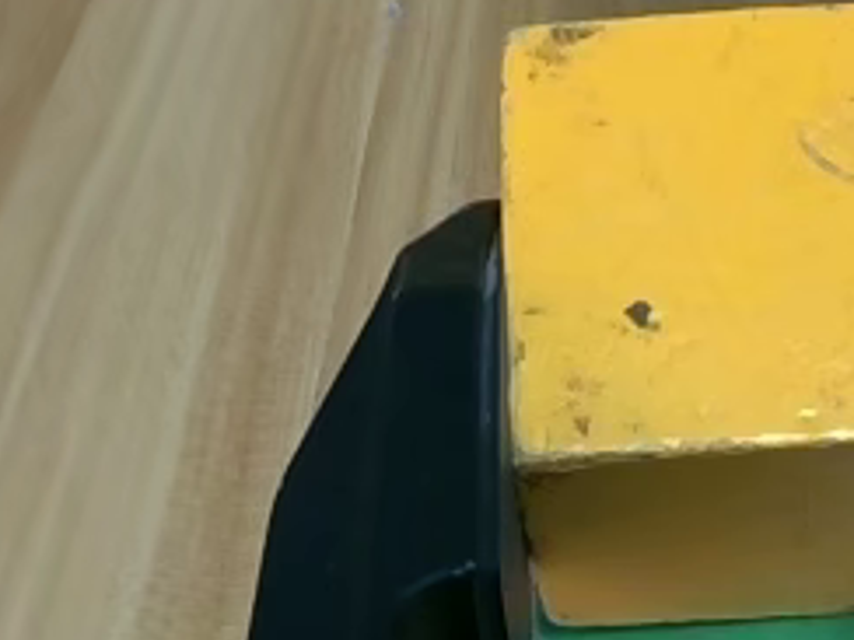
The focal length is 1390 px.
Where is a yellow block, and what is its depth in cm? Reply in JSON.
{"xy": [778, 414], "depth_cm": 10.2}
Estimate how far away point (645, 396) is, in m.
0.103
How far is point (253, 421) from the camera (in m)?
0.244
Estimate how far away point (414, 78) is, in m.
0.297
